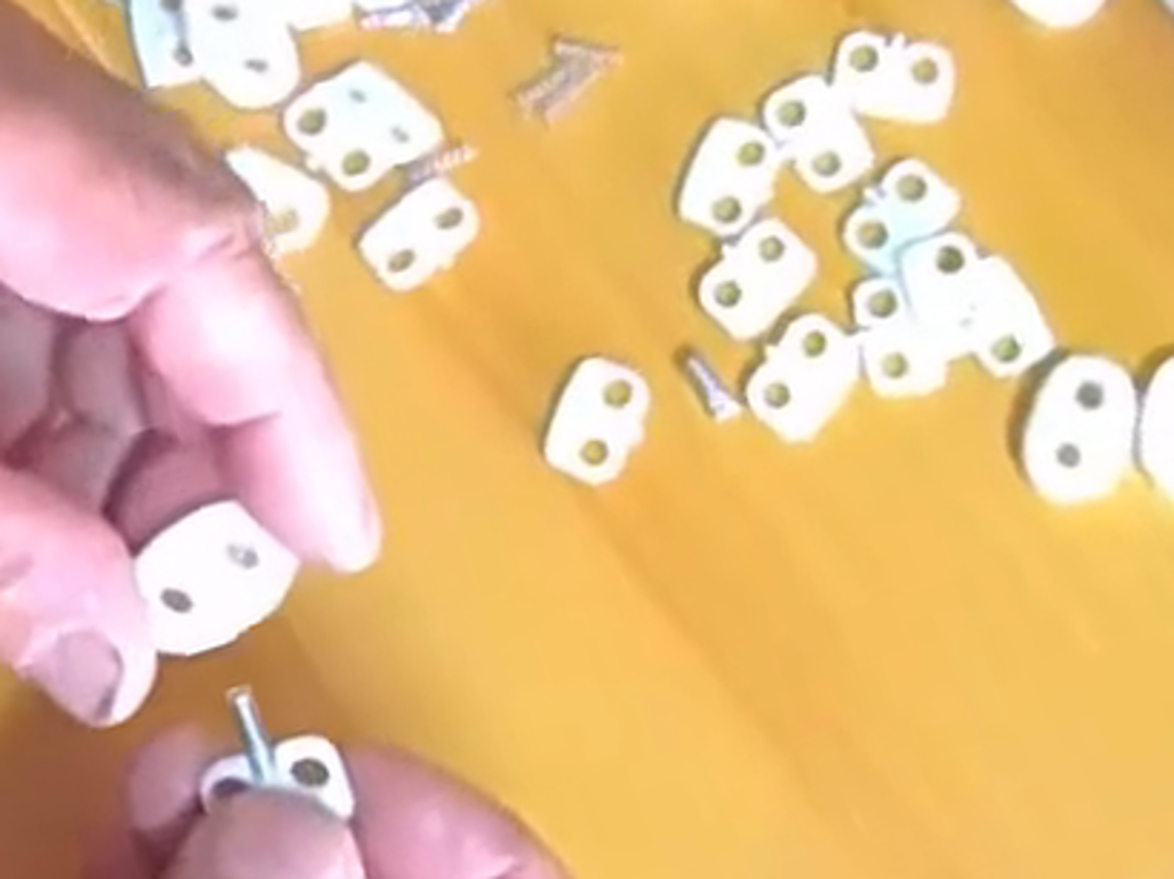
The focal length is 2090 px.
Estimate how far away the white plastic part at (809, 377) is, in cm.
32.9
